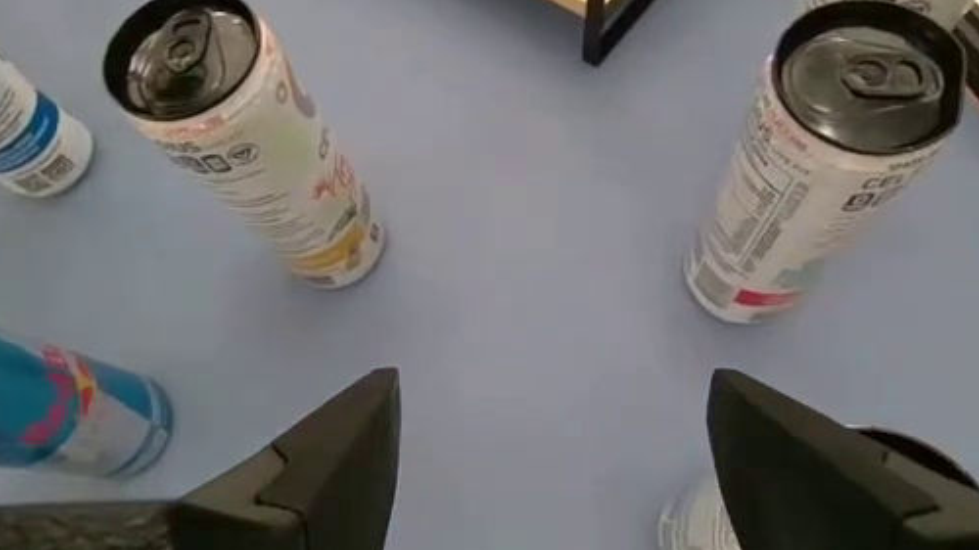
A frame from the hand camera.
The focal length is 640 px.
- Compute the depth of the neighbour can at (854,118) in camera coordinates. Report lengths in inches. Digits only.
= 7.0
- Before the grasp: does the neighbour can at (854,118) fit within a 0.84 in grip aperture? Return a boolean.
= false
